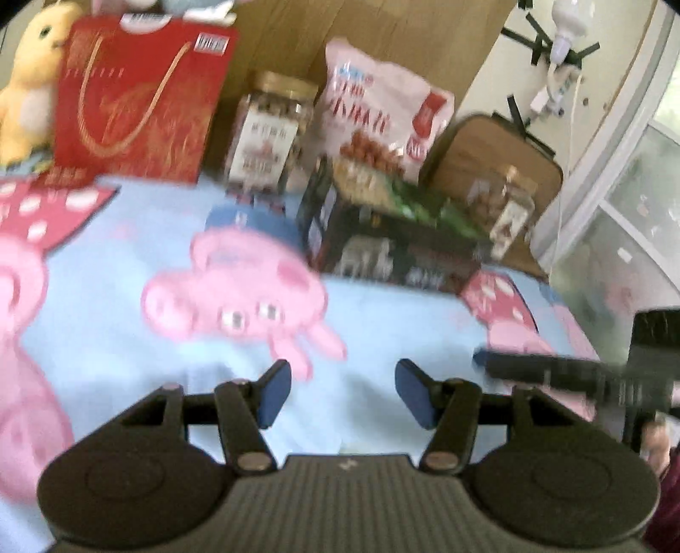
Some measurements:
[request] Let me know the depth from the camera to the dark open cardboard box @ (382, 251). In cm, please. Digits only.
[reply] 29.6
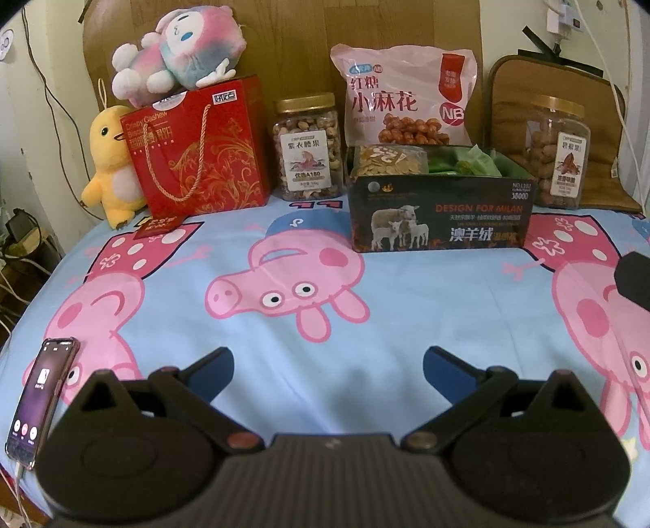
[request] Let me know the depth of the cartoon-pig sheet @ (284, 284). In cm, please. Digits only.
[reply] 28.2
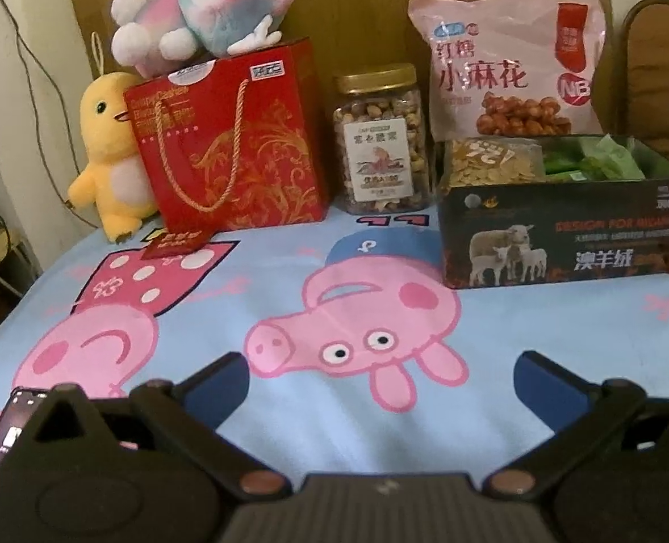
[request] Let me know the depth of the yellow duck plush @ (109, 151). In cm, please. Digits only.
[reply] 45.3
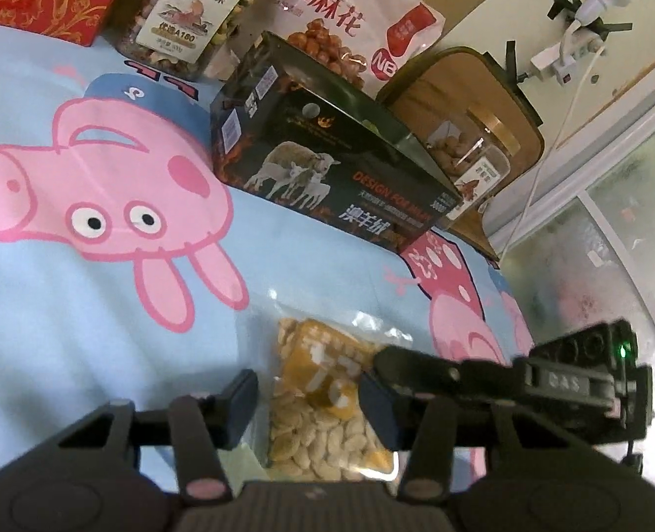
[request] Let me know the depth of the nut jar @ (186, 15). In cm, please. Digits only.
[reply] 24.0
